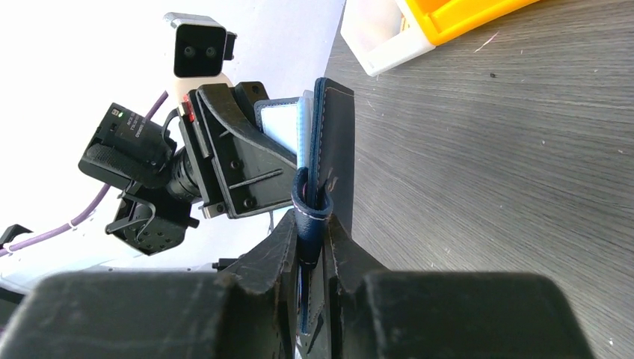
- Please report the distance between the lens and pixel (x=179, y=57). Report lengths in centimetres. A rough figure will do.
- It's about 24 cm away.
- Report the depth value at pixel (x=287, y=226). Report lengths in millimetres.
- Maybe 118 mm.
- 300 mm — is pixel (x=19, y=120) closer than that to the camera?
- No.
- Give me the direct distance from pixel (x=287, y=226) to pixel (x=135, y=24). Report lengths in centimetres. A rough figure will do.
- About 67 cm apart.
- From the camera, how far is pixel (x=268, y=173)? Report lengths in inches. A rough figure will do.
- 8 in, roughly.
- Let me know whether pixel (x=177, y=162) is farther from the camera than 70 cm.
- No.
